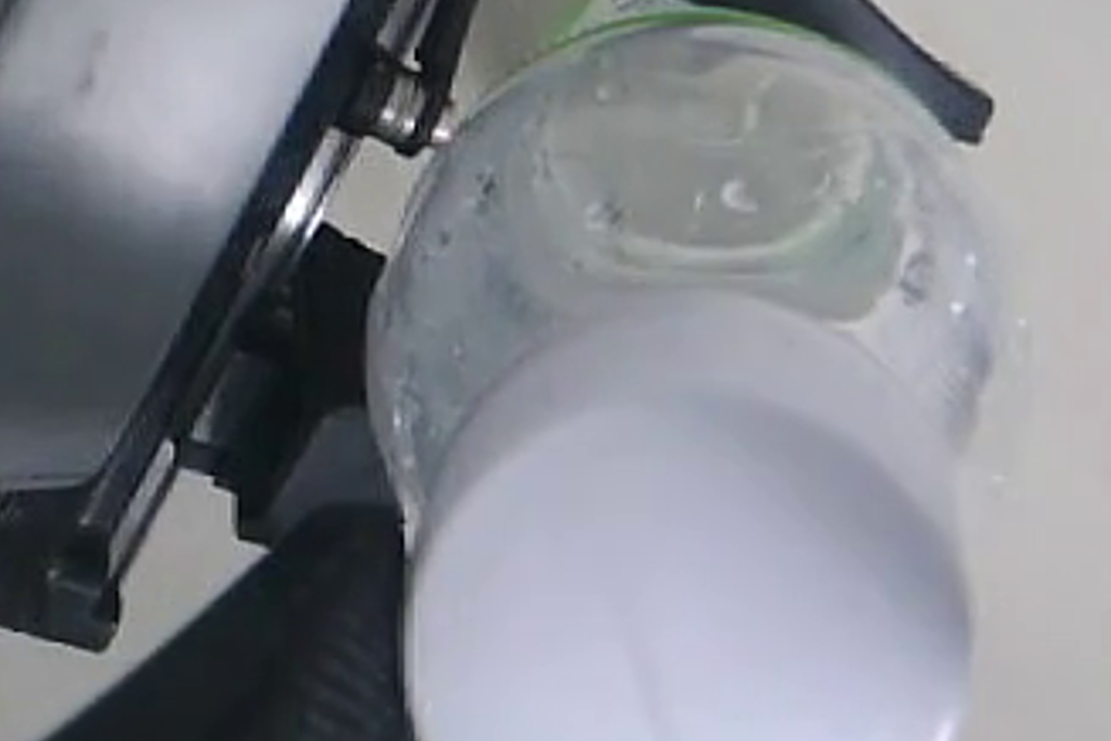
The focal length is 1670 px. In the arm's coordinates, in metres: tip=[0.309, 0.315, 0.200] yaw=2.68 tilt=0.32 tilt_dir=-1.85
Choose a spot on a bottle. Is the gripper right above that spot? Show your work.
Bottle: at (694, 334)
Where the gripper would land: (791, 628)
Offset right in the picture ≈ -0.008 m
Offset up in the picture ≈ 0.022 m
Picture right, in the arm's axes = (cos(yaw), sin(yaw)) = (cos(2.68), sin(2.68)) = (-0.895, 0.445)
Picture up, in the arm's axes = (-sin(yaw), cos(yaw)) = (-0.445, -0.895)
Move = offset right × picture right + offset up × picture up = -0.008 × (-0.895, 0.445) + 0.022 × (-0.445, -0.895) = (-0.003, -0.023) m
Target = tip + move = (0.309, 0.315) + (-0.003, -0.023) = (0.306, 0.292) m
Length of the move = √((-0.003)² + (-0.023)²) = 0.023 m
Lined up (within 0.02 m)? 0.023 ≥ 0.02, so no
